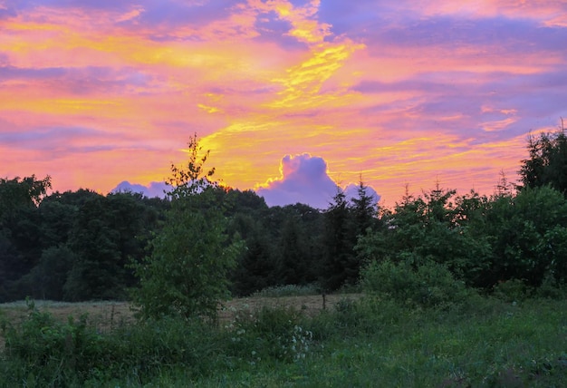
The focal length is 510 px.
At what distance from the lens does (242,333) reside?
9320 millimetres

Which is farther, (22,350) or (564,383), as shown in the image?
(22,350)

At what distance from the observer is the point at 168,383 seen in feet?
22.8

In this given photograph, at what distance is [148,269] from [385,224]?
1316 cm

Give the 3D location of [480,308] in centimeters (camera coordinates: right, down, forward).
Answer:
(506, 294, 1296)

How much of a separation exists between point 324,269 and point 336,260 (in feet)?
4.24

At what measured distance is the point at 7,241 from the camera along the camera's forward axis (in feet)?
210

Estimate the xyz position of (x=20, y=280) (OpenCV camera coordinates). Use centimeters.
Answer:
(-3196, 1051, 6134)

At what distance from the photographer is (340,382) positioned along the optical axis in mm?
6531

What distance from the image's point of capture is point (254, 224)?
67.6 metres

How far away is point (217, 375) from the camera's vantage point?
7.59 metres

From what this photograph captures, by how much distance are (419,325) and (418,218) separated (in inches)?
324

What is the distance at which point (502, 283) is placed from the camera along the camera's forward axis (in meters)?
16.7

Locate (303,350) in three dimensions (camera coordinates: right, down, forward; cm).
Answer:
(37, 281, 908)

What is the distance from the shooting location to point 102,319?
40.2 feet

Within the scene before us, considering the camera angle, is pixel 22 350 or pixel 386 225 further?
pixel 386 225

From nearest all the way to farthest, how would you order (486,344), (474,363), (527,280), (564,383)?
1. (564,383)
2. (474,363)
3. (486,344)
4. (527,280)

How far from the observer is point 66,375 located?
23.2ft

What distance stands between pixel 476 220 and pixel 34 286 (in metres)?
55.5

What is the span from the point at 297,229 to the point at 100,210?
22.7 metres

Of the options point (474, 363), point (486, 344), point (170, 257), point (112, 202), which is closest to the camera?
point (474, 363)

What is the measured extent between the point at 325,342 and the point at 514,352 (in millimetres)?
3599
